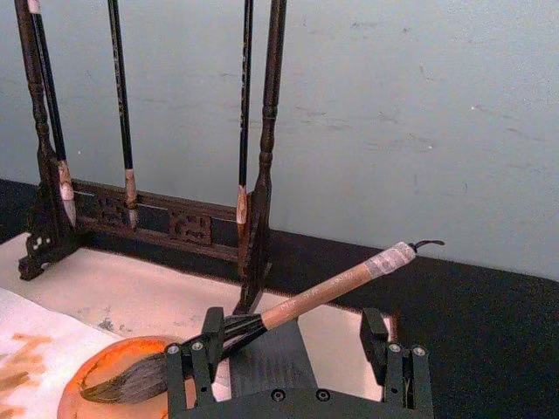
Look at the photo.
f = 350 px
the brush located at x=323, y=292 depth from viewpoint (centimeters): 23.8
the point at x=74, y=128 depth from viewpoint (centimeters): 57.5
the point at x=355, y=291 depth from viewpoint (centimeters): 40.5
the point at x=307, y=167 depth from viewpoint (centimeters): 49.0
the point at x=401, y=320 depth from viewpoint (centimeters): 36.4
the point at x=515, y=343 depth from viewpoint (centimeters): 34.3
